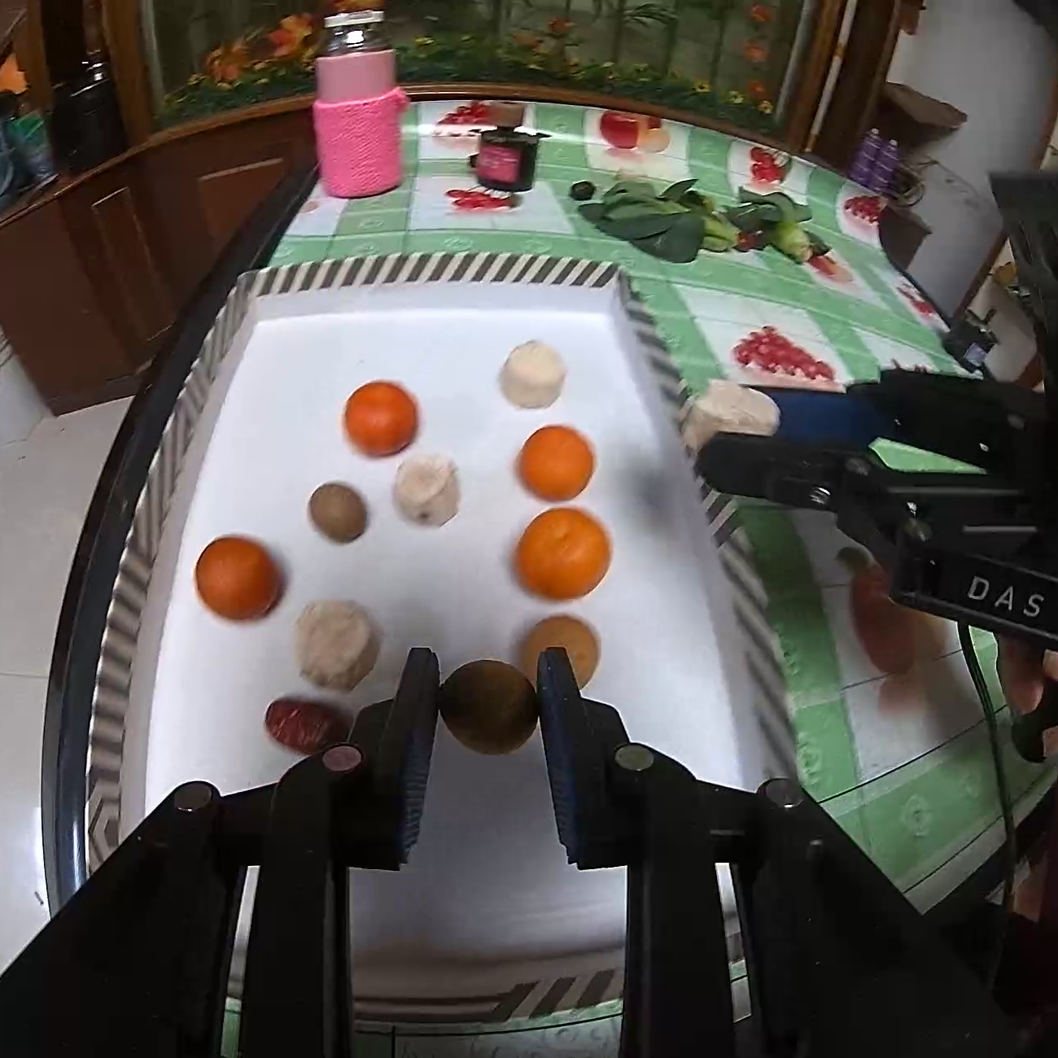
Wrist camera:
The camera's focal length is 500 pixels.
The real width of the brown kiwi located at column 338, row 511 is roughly 2.1 cm.
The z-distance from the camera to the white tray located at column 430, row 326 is 26.5 cm.
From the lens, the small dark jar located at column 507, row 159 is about 36.2 cm away.
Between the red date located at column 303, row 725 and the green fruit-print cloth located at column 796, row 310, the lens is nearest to the red date.
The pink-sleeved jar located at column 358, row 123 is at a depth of 30.4 cm.
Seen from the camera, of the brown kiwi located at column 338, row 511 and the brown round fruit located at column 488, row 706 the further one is the brown kiwi.
